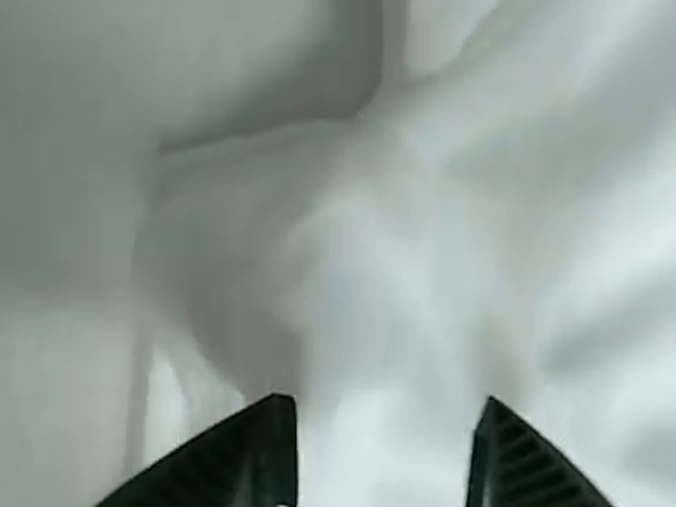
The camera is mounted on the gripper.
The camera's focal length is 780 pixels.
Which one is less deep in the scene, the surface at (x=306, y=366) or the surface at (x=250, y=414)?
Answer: the surface at (x=250, y=414)
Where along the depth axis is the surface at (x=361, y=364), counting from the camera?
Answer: ~5.8 inches
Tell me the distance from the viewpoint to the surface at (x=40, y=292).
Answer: ~5.5 inches
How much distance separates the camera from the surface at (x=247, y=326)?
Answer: ~5.7 inches
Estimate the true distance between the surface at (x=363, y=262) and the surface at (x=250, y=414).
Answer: ~1.4 inches
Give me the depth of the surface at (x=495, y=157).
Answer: ~5.3 inches
